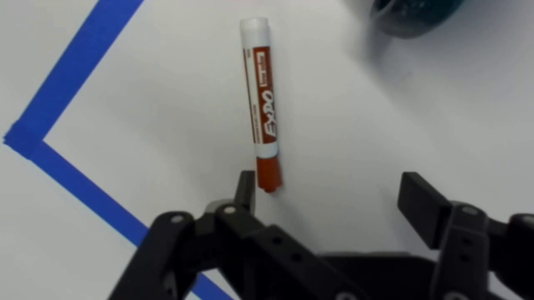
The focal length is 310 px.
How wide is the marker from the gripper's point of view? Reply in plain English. The marker is roughly 17 mm across.
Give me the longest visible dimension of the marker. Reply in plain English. The estimate for the length of the marker is 120 mm.
